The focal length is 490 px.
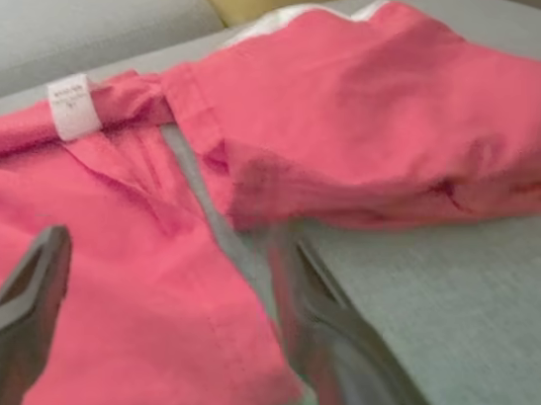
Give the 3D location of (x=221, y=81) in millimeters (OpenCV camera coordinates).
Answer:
(-25, -62, 249)

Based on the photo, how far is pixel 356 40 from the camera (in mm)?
264

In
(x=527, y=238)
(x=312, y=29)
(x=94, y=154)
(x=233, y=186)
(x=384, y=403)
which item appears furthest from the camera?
(x=312, y=29)

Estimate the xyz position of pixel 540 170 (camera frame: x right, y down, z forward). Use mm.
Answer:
(98, -12, 203)

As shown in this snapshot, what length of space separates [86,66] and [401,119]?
18.47 inches

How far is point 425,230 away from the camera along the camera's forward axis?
209 mm

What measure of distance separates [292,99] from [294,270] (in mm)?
145

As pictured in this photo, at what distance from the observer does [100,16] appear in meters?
0.60

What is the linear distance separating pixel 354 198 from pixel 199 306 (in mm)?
70

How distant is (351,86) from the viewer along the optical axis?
230mm

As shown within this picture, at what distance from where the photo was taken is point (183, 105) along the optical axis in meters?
0.24

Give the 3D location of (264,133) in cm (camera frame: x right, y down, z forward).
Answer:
(-0.3, -3.0, 21.6)

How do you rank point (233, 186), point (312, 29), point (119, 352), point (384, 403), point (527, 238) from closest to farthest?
point (384, 403) < point (119, 352) < point (233, 186) < point (527, 238) < point (312, 29)

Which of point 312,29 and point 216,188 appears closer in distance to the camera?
point 216,188

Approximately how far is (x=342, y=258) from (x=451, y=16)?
0.28 metres

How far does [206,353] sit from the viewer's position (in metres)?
0.15

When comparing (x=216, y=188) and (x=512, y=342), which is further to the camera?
(x=216, y=188)

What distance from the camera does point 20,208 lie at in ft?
0.71

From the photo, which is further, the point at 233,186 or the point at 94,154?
the point at 94,154

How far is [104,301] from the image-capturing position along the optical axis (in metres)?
0.16

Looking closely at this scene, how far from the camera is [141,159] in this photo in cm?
24.5

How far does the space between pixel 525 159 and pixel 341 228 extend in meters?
0.07

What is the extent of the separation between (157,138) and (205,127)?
0.146 ft
